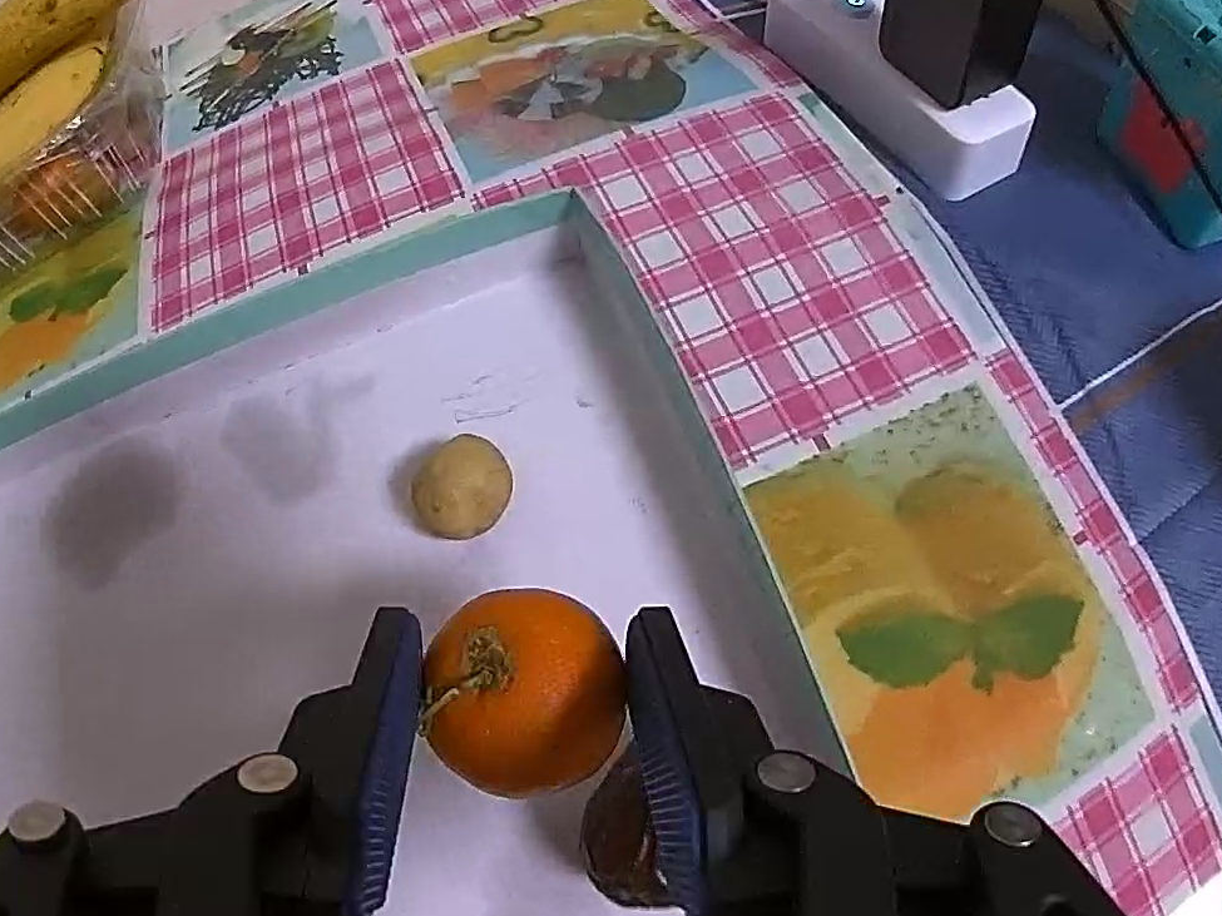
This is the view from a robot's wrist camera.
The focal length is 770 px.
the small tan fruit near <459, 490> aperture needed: 2.6 centimeters.
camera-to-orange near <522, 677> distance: 11.3 centimeters.
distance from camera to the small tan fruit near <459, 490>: 18.4 centimeters.
